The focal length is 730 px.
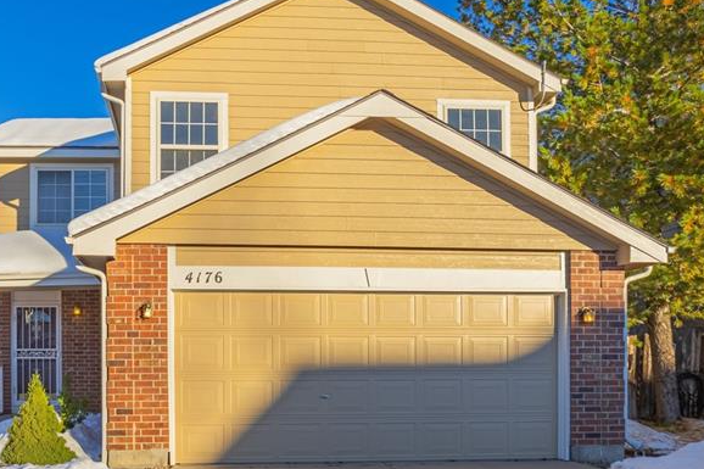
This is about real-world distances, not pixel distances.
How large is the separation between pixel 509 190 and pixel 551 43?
580cm

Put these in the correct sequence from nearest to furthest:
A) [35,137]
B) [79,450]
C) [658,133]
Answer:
1. [79,450]
2. [658,133]
3. [35,137]

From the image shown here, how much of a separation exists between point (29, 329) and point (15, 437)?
584 centimetres

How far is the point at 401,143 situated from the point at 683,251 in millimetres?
5942

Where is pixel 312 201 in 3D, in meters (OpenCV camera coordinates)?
(-0.51, -0.40, 9.24)

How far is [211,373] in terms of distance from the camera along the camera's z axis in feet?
29.0

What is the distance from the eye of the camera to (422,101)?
40.9 ft

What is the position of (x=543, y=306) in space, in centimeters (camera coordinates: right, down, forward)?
(249, 95, 977)

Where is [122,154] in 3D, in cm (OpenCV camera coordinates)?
(-360, -125, 1141)

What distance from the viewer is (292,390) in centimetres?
898

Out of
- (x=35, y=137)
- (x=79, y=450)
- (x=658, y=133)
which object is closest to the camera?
(x=79, y=450)

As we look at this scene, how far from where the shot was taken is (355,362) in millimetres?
9183

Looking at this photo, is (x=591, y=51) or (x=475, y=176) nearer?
(x=475, y=176)

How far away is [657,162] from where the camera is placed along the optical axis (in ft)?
43.3

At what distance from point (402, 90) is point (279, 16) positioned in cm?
232

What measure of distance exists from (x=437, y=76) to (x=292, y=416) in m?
6.46

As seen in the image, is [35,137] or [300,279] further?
[35,137]

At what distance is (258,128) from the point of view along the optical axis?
11.7 metres

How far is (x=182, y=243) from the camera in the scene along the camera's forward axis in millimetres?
8814

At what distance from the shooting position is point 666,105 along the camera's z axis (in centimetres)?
1271

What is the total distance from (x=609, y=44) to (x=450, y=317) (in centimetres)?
678

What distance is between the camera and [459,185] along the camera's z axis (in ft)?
31.5

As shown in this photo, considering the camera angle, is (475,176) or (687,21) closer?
(475,176)
